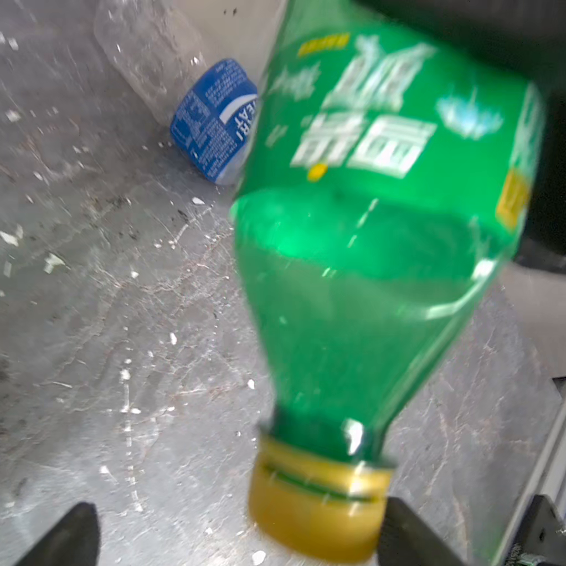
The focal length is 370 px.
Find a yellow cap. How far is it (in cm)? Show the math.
Position in the image: (318, 502)
Edges: (251, 485), (381, 521)
Size in pixels = √((381 − 251)² + (521 − 485)²) = 135 px
Real size ≈ 2.8 cm
Depth = focal length × real size / size in pixels = 370 × 2.8 / 135 = 7.7 cm
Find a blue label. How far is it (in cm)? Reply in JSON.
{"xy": [211, 125], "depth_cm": 23.9}
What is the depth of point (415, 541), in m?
0.081
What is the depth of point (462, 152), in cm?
6.4
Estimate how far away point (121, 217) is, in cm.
24.1
